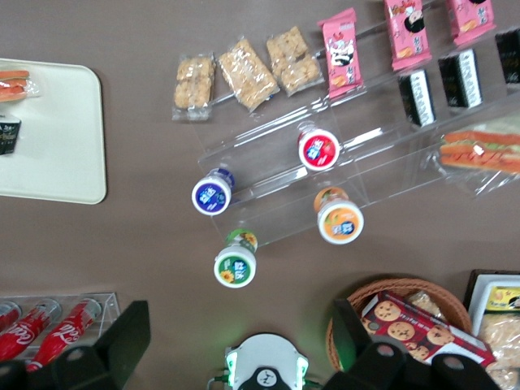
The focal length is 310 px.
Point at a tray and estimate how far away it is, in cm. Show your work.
Position in the image: (57, 162)
Edges: (53, 63), (53, 200)
Size in the image = 200 - 63 = 137 px
Physical size ≈ 27.0 cm
Distance = focal length * physical size / size in the image = 310 * 27.0 / 137 = 61.1 cm
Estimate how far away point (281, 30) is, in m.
0.54
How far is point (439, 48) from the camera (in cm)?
53.1
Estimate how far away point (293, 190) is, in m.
0.61
